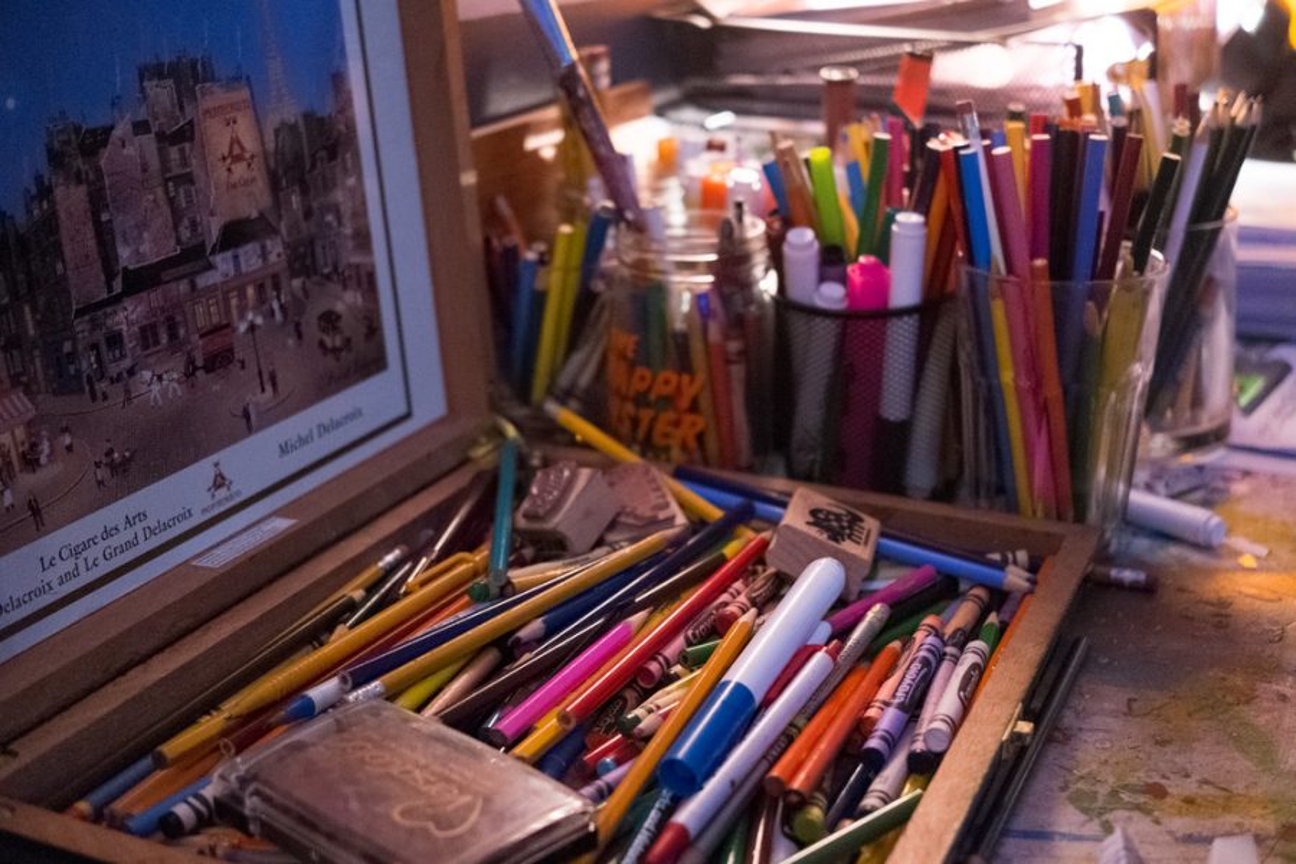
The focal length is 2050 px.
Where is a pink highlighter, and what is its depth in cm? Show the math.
Position in the image: (863, 370)
Opposite edges: (854, 486), (869, 255)
Size in pixels = √((869 − 854)² + (486 − 255)²) = 231 px
Real size ≈ 10.7 cm
Depth = focal length × real size ÷ size in pixels = 2050 × 10.7 ÷ 231 = 95.0 cm
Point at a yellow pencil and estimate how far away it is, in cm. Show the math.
Position in the image: (311, 664)
Opposite edges: (156, 759), (484, 560)
Size in pixels = √((484 − 156)² + (759 − 560)²) = 384 px
Real size ≈ 14.9 cm
Depth = focal length × real size ÷ size in pixels = 2050 × 14.9 ÷ 384 = 79.5 cm
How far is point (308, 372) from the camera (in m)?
0.888
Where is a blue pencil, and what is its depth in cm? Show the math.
Position in the image: (984, 311)
Opposite edges: (966, 147), (1013, 507)
Size in pixels = √((1013 − 966)² + (507 − 147)²) = 363 px
Real size ≈ 15.7 cm
Depth = focal length × real size ÷ size in pixels = 2050 × 15.7 ÷ 363 = 88.7 cm
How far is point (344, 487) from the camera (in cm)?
90.1
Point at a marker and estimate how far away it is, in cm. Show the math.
Position in the image: (902, 344)
Opposite edges: (890, 488), (910, 215)
Size in pixels = √((910 − 890)² + (488 − 215)²) = 274 px
Real size ≈ 12.6 cm
Depth = focal length × real size ÷ size in pixels = 2050 × 12.6 ÷ 274 = 94.3 cm
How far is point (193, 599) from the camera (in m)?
0.820
